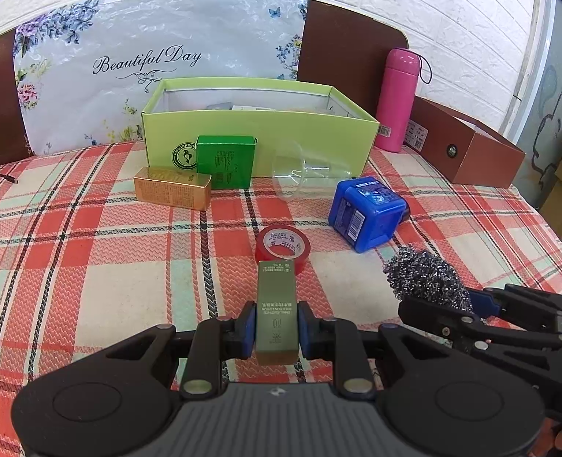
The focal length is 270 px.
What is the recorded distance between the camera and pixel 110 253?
21.2 centimetres

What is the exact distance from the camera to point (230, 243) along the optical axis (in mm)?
245

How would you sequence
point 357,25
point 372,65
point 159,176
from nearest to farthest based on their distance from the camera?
point 159,176
point 357,25
point 372,65

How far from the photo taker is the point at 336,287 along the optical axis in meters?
0.227

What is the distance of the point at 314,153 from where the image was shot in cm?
31.7

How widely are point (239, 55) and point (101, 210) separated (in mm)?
296

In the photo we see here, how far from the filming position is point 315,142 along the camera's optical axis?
307 millimetres

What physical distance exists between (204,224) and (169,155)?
93mm

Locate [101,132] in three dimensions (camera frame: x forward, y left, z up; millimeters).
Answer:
(362, 298, 165)

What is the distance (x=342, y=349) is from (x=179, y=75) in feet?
1.379

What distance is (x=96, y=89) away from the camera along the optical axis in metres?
0.312

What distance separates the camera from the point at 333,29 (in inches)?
13.89

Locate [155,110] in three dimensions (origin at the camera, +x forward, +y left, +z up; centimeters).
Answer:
(28.0, 15.0, 14.3)

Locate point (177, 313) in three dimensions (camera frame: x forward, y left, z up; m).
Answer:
(0.184, 0.077, -0.062)

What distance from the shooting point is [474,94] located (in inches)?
20.10

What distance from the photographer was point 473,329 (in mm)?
104

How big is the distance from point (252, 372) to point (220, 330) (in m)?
0.087

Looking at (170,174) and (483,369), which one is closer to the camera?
(483,369)

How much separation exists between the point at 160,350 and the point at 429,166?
518mm

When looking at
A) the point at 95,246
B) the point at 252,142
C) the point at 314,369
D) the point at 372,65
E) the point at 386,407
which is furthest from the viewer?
the point at 372,65

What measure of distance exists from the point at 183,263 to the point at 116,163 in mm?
209

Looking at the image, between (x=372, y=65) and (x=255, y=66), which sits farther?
(x=372, y=65)
